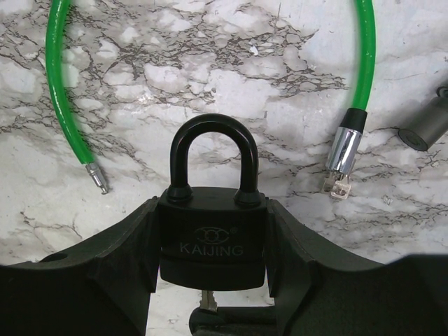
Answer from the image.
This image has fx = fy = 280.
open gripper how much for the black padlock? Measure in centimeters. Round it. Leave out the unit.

5

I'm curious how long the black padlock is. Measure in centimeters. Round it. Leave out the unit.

9

